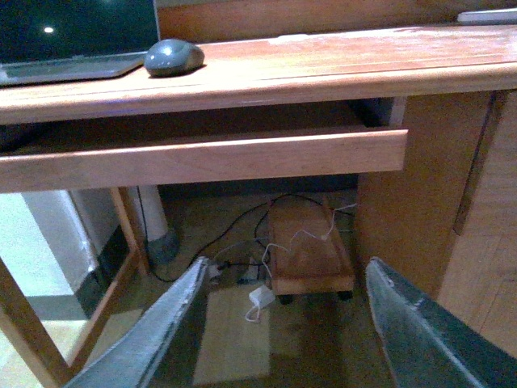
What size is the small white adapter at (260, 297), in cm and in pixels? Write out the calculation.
Physical span: about 7.4 cm
Opposite edges: (252, 303), (271, 290)
Apparent span = sqrt((271 - 252)^2 + (303 - 290)^2) = 23 px
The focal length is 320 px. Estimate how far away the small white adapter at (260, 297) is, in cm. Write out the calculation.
Depth = focal length * physical span / apparent span = 320 * 7.4 / 23 = 103.0 cm
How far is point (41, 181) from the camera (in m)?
0.371
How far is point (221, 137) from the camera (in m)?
0.358
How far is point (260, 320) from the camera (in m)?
0.967
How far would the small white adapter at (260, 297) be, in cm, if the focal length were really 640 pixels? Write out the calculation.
Depth = focal length * physical span / apparent span = 640 * 7.4 / 23 = 205.9 cm
